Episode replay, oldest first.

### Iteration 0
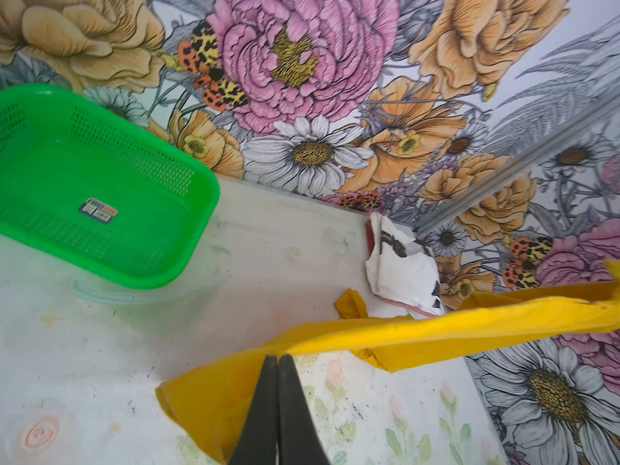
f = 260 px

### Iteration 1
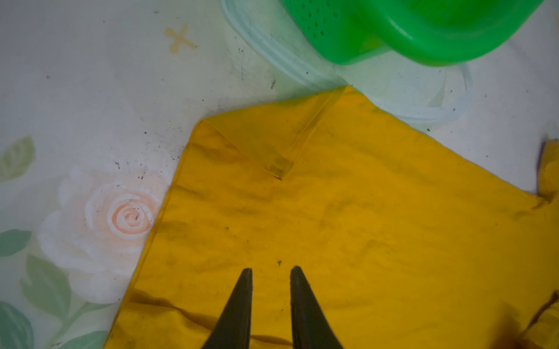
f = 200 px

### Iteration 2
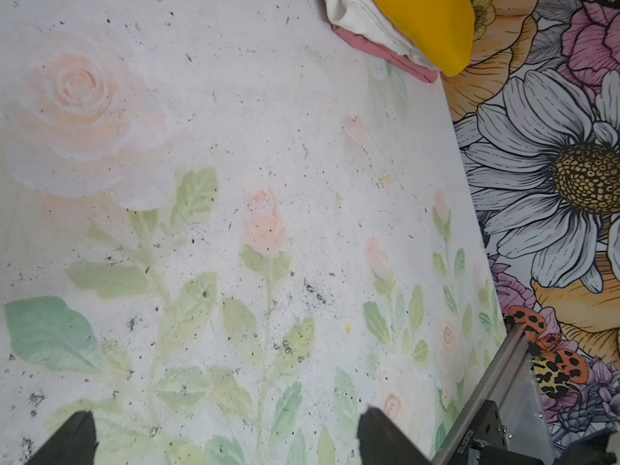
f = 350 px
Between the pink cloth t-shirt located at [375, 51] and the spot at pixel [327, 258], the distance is 10.3 inches.
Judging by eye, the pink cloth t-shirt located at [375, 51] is 17.7 inches from the camera.
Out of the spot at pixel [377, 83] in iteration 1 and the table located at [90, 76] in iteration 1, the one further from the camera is the spot at pixel [377, 83] in iteration 1.
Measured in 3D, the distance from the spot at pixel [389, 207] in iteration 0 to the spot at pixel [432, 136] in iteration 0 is 10.8 inches.
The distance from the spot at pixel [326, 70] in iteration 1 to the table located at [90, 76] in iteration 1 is 7.3 inches.
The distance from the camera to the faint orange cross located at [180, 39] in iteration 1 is 6.0 inches.
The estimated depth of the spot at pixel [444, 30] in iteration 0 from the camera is 19.6 inches.
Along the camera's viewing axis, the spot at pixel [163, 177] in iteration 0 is 20.1 inches out.
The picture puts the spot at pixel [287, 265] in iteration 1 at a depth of 6.9 inches.
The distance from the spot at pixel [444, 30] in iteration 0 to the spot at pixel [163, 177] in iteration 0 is 23.6 inches.
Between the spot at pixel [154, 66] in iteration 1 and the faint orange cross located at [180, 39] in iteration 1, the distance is 1.1 inches.
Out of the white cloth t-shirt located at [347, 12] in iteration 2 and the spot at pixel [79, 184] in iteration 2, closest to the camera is the spot at pixel [79, 184] in iteration 2.
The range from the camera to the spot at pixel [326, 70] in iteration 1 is 7.1 inches.
